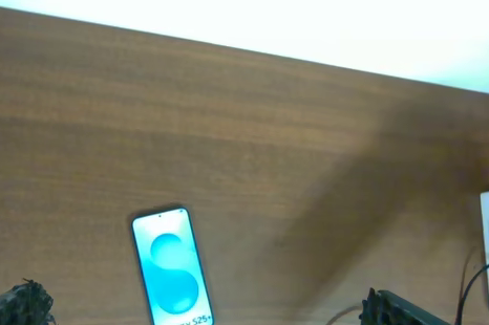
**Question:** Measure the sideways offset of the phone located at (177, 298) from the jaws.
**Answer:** 0.045 m to the left

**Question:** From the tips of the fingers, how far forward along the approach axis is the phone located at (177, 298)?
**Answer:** 0.254 m

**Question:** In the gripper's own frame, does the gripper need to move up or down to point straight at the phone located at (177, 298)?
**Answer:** down

